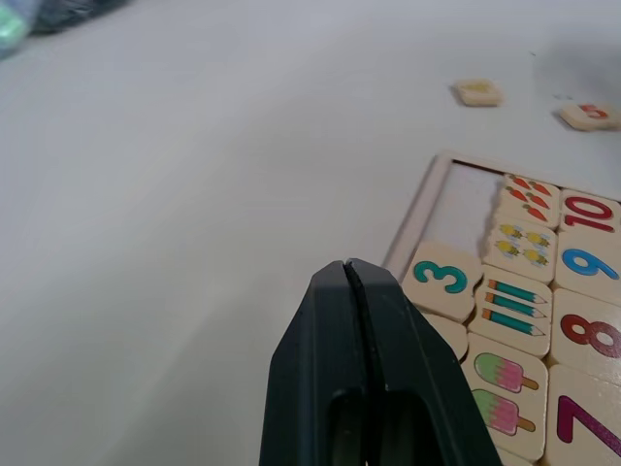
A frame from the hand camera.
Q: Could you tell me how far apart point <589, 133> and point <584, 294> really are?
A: 162 mm
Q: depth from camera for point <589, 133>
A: 259 mm
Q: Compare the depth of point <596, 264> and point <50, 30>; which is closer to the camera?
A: point <596, 264>
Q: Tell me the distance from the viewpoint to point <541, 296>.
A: 153 mm
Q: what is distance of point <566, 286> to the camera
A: 157 mm
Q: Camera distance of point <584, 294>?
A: 155 mm
